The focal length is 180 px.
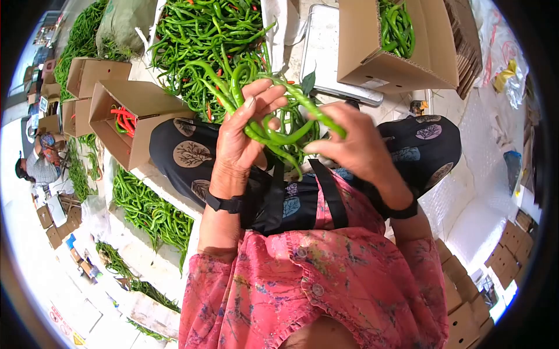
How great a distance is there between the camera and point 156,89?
643mm

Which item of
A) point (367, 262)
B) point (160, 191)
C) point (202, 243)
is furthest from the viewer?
point (160, 191)

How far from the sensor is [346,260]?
0.665ft

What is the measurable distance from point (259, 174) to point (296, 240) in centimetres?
20.6

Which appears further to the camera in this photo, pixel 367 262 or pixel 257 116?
pixel 257 116

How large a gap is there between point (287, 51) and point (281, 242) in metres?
0.643

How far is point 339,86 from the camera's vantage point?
1.648 ft

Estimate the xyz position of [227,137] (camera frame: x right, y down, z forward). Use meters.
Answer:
(-0.063, -0.037, 0.242)

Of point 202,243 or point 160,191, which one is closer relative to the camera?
point 202,243

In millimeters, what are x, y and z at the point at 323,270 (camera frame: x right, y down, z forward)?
(65, 139, 198)

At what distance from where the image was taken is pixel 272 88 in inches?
8.93

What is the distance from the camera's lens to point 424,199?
1.709 ft

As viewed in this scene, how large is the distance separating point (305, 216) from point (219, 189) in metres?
0.173

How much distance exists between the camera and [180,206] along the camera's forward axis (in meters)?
0.540

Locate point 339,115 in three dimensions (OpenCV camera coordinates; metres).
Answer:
(0.084, -0.062, 0.212)

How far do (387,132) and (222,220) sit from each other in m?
0.408

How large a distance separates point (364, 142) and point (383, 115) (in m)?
0.531

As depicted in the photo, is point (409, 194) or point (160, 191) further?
point (160, 191)

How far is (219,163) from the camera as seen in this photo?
0.878 feet

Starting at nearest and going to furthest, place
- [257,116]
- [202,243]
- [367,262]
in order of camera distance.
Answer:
1. [367,262]
2. [257,116]
3. [202,243]

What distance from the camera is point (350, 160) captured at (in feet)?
0.685

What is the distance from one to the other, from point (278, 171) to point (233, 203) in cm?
18.4

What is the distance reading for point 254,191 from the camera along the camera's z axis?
346mm
